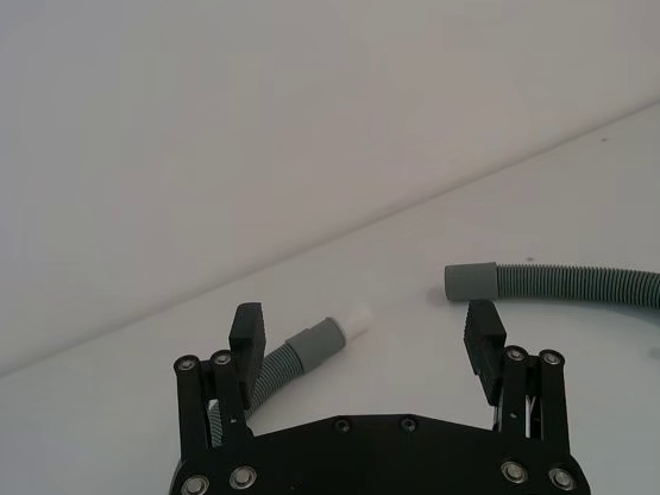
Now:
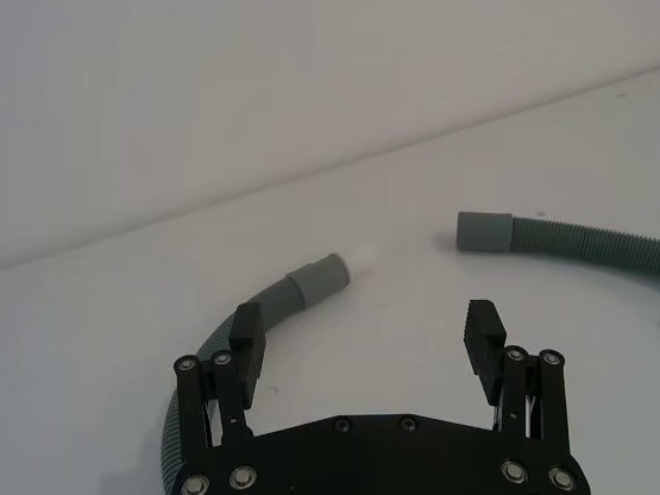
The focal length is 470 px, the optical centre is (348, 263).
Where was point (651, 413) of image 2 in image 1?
[647, 445]
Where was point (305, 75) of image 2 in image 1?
[293, 160]
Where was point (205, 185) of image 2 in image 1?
[212, 267]
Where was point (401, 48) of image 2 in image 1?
[379, 125]
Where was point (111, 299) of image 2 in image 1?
[127, 380]
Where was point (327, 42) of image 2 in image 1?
[310, 129]
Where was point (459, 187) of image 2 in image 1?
[450, 243]
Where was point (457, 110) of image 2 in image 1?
[443, 173]
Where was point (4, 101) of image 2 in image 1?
[32, 213]
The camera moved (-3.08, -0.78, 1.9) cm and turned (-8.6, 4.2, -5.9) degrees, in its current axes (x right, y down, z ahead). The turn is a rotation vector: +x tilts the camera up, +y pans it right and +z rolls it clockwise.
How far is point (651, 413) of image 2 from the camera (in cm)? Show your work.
Same point in image 1: (647, 445)
Lens distortion: small
With the camera's turn undone = (647, 445) rotated by (8.6, -4.2, 5.9) degrees = (573, 387)
Shift in x = 573 - 651 = -78 px
Pixels from centre = 573 - 348 = 225 px
Depth = (focal length * move right - pixels from centre * move ahead) / shift = (470 * (-3.08) - 225 * 1.9) / (-78) = (-1447.6 - 427.5) / (-78) = -1875.1 / (-78) = 24.0 cm
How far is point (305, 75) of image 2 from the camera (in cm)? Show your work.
Same point in image 1: (293, 160)
Lens distortion: small
With the camera's turn undone = (293, 160) rotated by (8.6, -4.2, 5.9) degrees = (270, 74)
Shift in x = 270 - 305 = -35 px
Pixels from centre = 270 - 348 = -78 px
Depth = (focal length * move right - pixels from centre * move ahead) / shift = (470 * (-3.08) - (-78) * 1.9) / (-35) = (-1447.6 - (-148.2)) / (-35) = -1299.4 / (-35) = 37.1 cm
